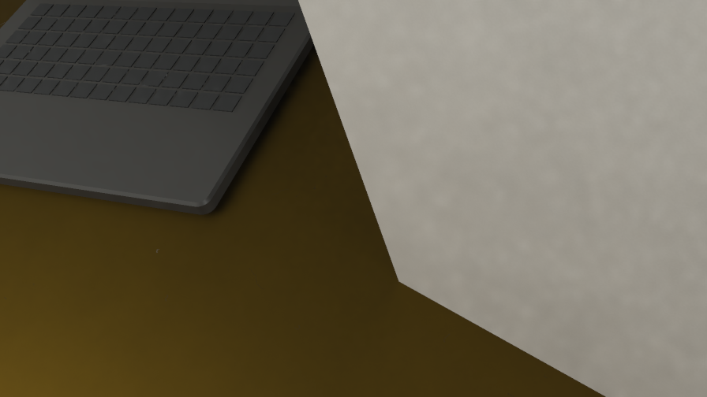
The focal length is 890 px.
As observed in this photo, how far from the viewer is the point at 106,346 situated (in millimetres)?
529

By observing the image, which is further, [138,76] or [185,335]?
[138,76]

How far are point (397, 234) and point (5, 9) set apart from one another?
54.8cm

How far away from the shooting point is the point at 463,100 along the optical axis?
0.34 meters

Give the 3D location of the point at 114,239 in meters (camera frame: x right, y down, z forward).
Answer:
(-0.158, 0.027, 0.589)

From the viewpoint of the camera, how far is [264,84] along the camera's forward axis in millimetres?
640

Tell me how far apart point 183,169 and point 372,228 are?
0.477 ft

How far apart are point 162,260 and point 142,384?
0.295 feet

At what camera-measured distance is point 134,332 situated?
0.53 metres

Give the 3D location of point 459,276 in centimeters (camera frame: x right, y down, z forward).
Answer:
(5.3, 3.9, 44.6)

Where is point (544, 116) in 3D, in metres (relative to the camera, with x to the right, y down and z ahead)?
(0.066, -0.029, 0.309)

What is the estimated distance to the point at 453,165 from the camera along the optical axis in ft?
1.23

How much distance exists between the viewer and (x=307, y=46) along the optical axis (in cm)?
66.6

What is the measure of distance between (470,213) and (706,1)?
0.18 meters

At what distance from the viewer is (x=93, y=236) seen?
596 mm

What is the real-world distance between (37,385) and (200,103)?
0.23 m

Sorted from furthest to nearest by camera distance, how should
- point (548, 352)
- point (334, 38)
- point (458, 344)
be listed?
1. point (458, 344)
2. point (548, 352)
3. point (334, 38)

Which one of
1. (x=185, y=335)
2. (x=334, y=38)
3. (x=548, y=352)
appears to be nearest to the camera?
(x=334, y=38)

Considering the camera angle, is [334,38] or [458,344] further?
[458,344]

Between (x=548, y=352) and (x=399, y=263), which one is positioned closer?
(x=548, y=352)

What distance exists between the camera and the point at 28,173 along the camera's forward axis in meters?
0.64

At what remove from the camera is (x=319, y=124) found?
61.5cm

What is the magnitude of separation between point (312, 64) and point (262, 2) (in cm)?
8.5
